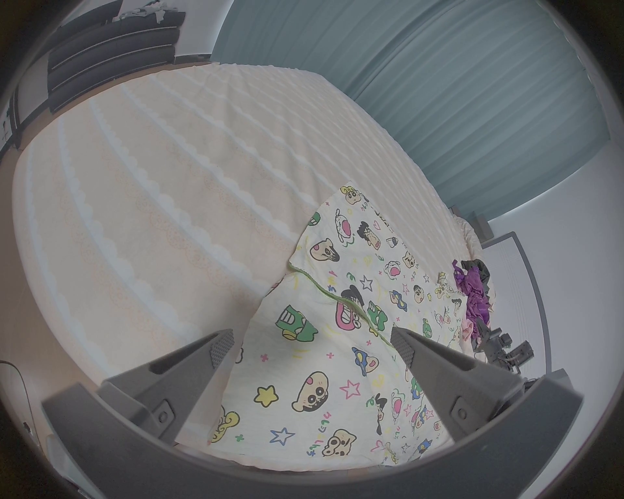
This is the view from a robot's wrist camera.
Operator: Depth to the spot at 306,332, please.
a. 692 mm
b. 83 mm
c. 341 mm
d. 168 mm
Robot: d
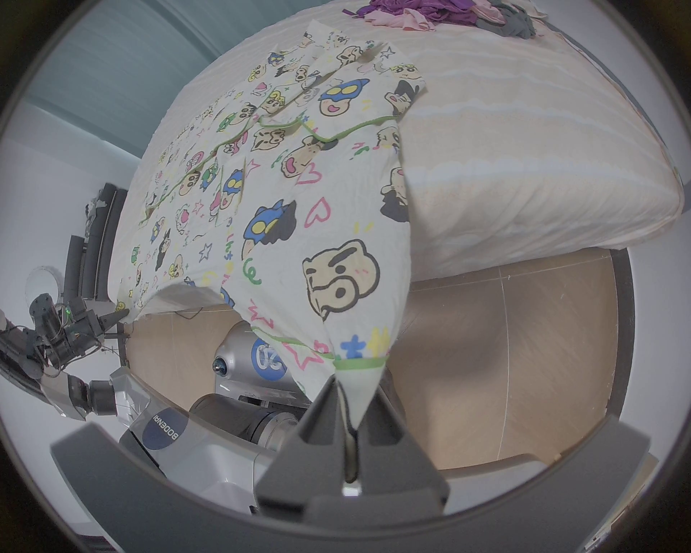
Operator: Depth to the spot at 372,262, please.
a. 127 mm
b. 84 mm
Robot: b
